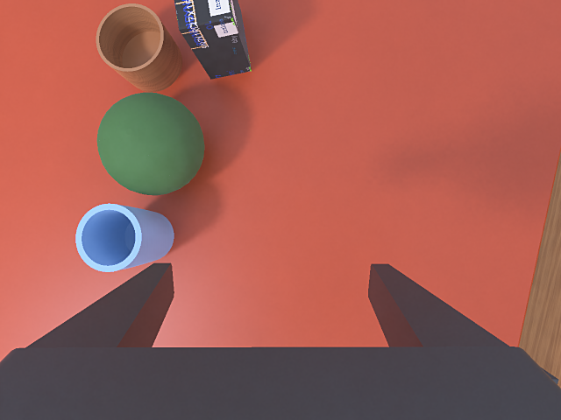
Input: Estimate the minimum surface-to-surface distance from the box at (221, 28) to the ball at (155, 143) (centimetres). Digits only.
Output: 3
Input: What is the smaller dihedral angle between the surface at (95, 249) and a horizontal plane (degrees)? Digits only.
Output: 89
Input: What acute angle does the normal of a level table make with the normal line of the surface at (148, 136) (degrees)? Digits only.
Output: 21
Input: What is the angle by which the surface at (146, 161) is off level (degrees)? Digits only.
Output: 35
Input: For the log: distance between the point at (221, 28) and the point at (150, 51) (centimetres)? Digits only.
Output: 9
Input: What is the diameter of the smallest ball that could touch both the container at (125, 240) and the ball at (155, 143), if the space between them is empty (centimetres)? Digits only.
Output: 1
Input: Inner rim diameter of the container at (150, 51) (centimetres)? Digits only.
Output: 4
